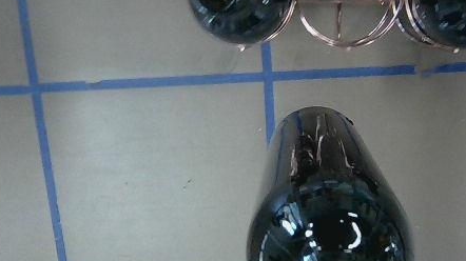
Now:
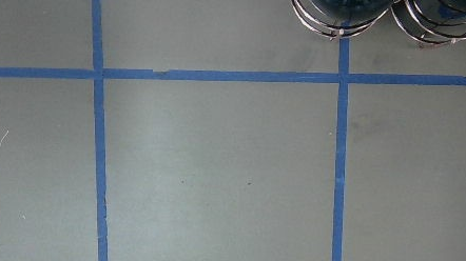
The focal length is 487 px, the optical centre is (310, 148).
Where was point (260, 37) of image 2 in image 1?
[185, 43]
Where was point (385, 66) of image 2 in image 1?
[306, 63]
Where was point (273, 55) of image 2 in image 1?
[199, 59]
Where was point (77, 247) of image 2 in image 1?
[37, 250]
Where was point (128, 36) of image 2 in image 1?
[57, 51]
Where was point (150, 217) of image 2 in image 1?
[100, 218]
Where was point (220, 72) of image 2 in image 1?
[150, 79]
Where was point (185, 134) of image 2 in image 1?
[123, 139]
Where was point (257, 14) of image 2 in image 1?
[179, 21]
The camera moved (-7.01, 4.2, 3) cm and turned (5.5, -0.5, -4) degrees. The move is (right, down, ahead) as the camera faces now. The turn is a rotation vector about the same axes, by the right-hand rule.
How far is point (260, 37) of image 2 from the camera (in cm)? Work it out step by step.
Match in image 1: (185, 43)
Lens distortion: small
Corrected for the turn = (185, 43) rotated by (-5.5, 0.5, 4) degrees = (197, 83)
Parallax in x = 197 - 260 = -63 px
Pixels from centre = 197 - 310 = -113 px
Depth = (focal length * move right - pixels from centre * move ahead) / parallax = (487 * (-7.01) - (-113) * 3) / (-63) = (-3413.87 - (-339)) / (-63) = -3074.87 / (-63) = 48.8 cm
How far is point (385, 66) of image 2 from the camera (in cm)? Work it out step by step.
Match in image 1: (306, 63)
Lens distortion: small
Corrected for the turn = (306, 63) rotated by (-5.5, 0.5, 4) degrees = (315, 111)
Parallax in x = 315 - 385 = -70 px
Pixels from centre = 315 - 310 = 5 px
Depth = (focal length * move right - pixels from centre * move ahead) / parallax = (487 * (-7.01) - 5 * 3) / (-70) = (-3413.87 - 15) / (-70) = -3428.87 / (-70) = 49.0 cm
